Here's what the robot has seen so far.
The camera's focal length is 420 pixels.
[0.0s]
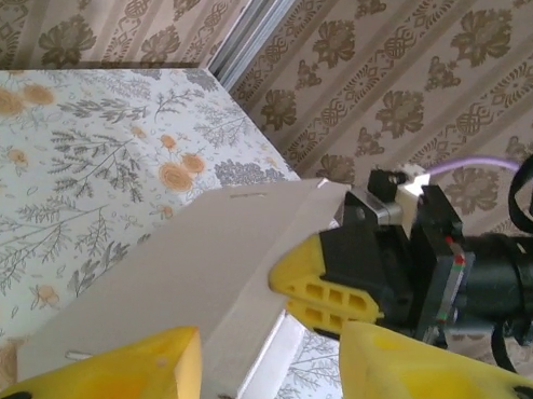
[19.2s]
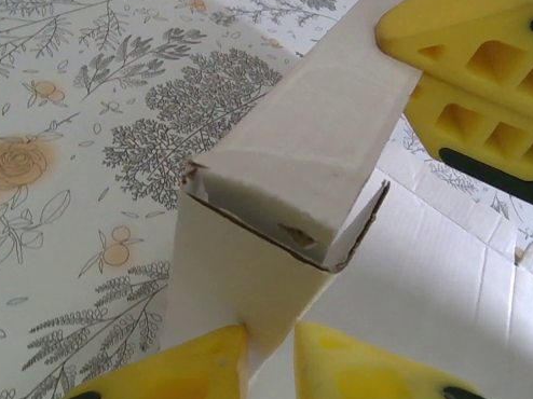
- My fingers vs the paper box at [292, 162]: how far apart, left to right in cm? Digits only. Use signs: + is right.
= 0.3
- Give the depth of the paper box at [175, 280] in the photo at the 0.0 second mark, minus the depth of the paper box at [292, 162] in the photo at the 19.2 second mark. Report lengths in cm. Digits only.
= 19.6
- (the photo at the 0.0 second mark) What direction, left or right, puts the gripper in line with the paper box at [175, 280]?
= left
